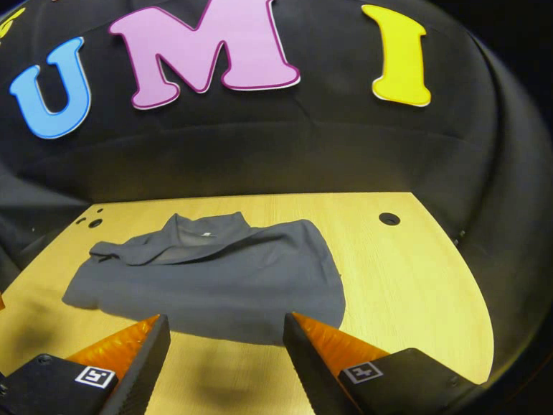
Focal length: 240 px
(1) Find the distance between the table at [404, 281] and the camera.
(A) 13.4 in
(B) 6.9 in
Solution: A
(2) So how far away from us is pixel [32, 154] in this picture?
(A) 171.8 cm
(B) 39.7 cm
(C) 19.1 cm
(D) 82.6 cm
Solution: B
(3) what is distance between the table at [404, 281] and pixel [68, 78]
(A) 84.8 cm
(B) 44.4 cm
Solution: A
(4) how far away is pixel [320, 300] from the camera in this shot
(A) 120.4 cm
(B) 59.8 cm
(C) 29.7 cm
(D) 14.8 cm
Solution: C
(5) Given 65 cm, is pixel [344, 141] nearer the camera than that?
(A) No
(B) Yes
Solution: B
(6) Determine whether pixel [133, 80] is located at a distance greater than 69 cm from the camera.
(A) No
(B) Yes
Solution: A
